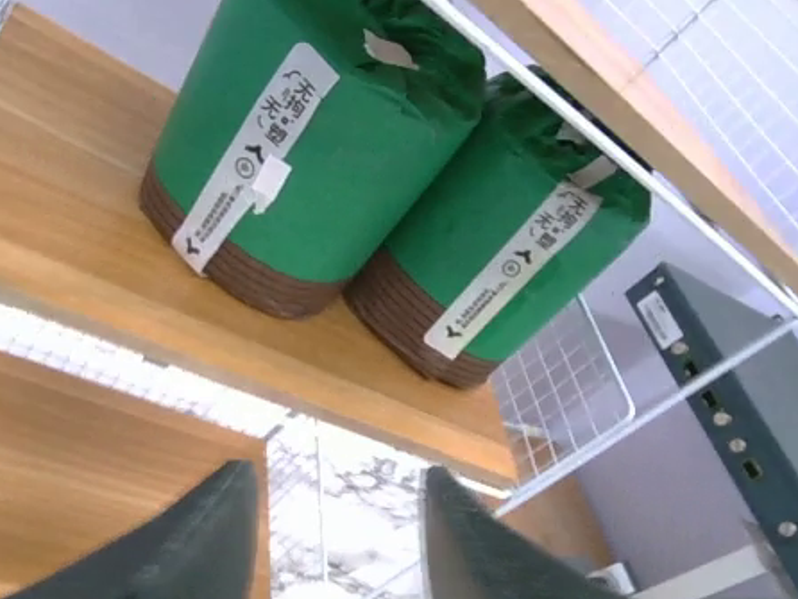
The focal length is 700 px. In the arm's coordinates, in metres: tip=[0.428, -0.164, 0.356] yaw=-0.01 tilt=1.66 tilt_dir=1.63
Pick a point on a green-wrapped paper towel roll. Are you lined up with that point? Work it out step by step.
Green-wrapped paper towel roll: at (330, 95)
Spot straight below the gripper: below the picture
Offset right in the picture ≈ -0.018 m
Offset up in the picture ≈ 0.153 m
Picture right, in the arm's axes = (cos(yaw), sin(yaw)) = (cos(-0.01), sin(-0.01)) = (1.000, -0.010)
Picture up, in the arm's axes = (-sin(yaw), cos(yaw)) = (0.010, 1.000)
Move = offset right * picture right + offset up * picture up = -0.018 * (1.000, -0.010) + 0.153 * (0.010, 1.000) = (-0.016, 0.153) m
New position = tip + move = (0.428, -0.164) + (-0.016, 0.153) = (0.412, -0.011) m
Length of the move = sqrt((-0.016)^2 + 0.153^2) = 0.154 m
Lined up (within 0.02 m)? 0.154 >= 0.02, so no
